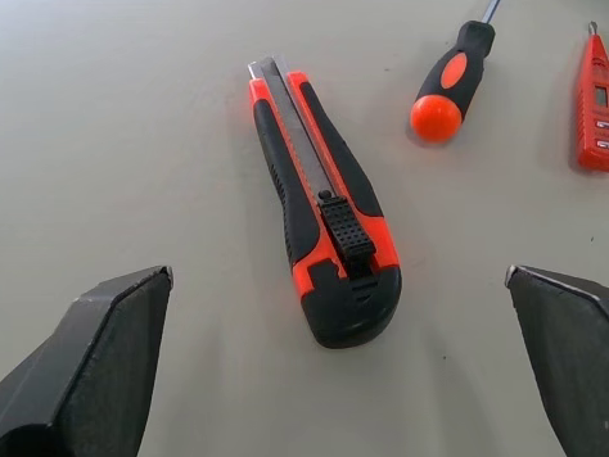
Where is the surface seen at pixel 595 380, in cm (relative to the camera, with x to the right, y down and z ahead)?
(4.3, 2.3, 7.4)

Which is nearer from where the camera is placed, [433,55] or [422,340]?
[422,340]

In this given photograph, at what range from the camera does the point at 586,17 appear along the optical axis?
10.65 inches

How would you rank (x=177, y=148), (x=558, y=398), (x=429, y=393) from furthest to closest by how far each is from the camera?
(x=177, y=148) > (x=429, y=393) > (x=558, y=398)

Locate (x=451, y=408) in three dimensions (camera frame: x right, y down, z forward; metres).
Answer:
(0.047, 0.058, 0.160)

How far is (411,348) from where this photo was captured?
17.1cm

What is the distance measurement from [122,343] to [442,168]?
17.1cm

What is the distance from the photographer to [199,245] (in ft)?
0.629

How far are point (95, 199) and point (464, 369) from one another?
0.506ft

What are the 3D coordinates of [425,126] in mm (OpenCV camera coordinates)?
(51, -43, 219)

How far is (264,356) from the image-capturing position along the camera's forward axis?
0.168 m

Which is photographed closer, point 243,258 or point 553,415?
point 553,415

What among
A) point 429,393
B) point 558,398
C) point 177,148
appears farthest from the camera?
point 177,148

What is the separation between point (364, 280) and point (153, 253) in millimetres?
79

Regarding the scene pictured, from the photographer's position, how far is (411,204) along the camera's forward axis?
206mm

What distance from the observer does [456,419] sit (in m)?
0.158

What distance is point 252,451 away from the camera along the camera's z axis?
151 mm

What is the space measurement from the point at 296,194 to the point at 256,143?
44 mm

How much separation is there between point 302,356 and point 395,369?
0.031m

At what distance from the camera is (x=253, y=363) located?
16.7cm

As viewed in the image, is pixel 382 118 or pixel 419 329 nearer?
pixel 419 329

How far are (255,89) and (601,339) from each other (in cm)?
18.6

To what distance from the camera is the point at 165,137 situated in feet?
0.737
